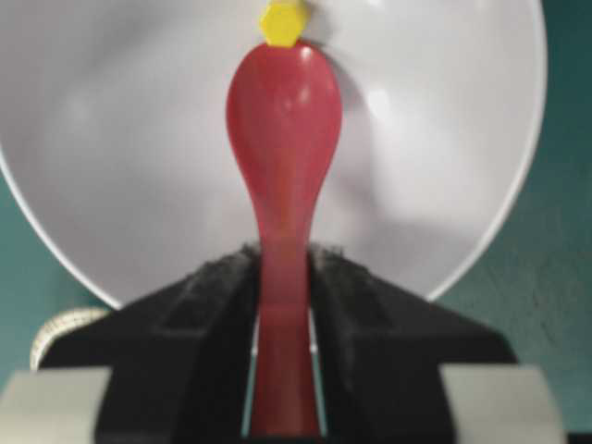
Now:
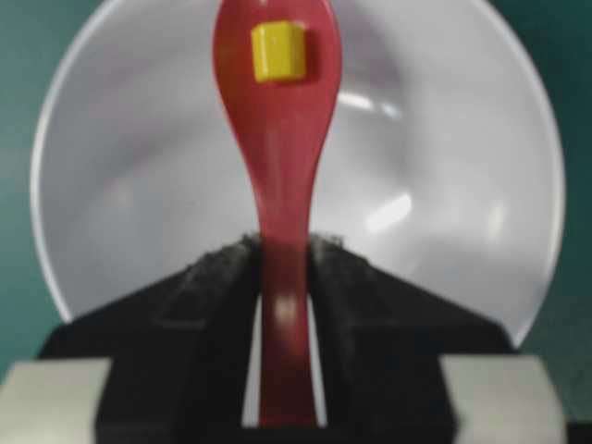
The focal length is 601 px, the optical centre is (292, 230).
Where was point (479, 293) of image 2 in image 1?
[451, 185]
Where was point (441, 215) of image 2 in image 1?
[419, 95]
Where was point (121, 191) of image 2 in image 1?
[73, 67]
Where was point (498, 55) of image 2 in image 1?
out of view
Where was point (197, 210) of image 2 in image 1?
[159, 84]
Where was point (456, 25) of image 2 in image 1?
out of view
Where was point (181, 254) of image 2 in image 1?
[145, 133]
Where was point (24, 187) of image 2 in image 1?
out of view
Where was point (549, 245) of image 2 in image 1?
[526, 146]
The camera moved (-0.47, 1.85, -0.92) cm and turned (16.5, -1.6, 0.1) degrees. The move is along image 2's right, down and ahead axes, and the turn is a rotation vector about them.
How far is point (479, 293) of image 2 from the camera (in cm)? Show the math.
Same point in image 1: (451, 185)
Lens distortion: small
Without the rotation = (451, 185) rotated by (-16.5, 1.6, -0.1) degrees = (473, 360)
Disparity in y = 360 − 293 = 67 px
Pixels from centre = 360 − 230 = 130 px
Depth = (focal length × move down − pixels from centre × move ahead) / disparity = (601 × 1.85 − 130 × (-0.92)) / 67 = (1111.85 − (-119.6)) / 67 = 1231.45 / 67 = 18.4 cm
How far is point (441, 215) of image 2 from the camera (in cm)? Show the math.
Same point in image 1: (419, 95)
Lens distortion: small
Without the rotation = (419, 95) rotated by (-16.5, 1.6, -0.1) degrees = (434, 270)
Disparity in y = 270 − 215 = 55 px
Pixels from centre = 270 − 230 = 40 px
Depth = (focal length × move down − pixels from centre × move ahead) / disparity = (601 × 1.85 − 40 × (-0.92)) / 55 = (1111.85 − (-36.8)) / 55 = 1148.65 / 55 = 20.9 cm
